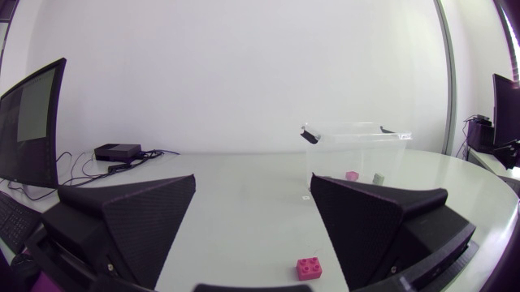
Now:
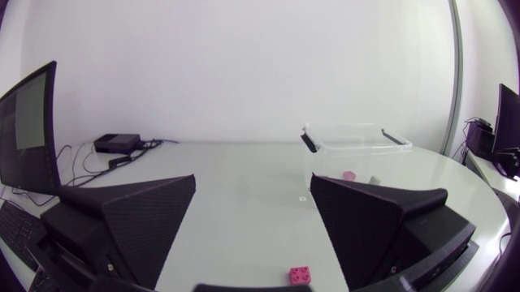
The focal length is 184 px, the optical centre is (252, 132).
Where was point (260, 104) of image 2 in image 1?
[260, 114]
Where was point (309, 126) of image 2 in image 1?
[308, 125]
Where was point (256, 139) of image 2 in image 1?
[256, 150]
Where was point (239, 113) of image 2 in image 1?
[239, 124]
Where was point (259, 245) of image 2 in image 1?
[261, 240]
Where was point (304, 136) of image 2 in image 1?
[304, 133]
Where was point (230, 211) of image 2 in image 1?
[230, 210]
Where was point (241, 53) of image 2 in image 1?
[241, 66]
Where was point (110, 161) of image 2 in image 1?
[109, 167]
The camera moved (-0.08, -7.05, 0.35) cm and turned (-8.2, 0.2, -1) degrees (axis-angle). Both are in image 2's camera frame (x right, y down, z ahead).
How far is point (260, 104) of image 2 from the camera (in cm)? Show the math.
Match in image 1: (260, 114)
Lens distortion: small
Without the rotation = (260, 114) rotated by (8.2, -0.2, 1) degrees = (260, 87)
Shift in y = 87 - 104 = -17 px
Pixels from centre = 87 - 132 = -45 px
Depth = (focal length * move down - pixels from centre * move ahead) / shift = (184 * (-7.05) - (-45) * 0.35) / (-17) = (-1297.2 - (-15.75)) / (-17) = -1281.45 / (-17) = 75.4 cm
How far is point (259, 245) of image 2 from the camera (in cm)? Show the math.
Match in image 1: (261, 240)
Lens distortion: too large to triangulate
Depth ~ 31.9 cm
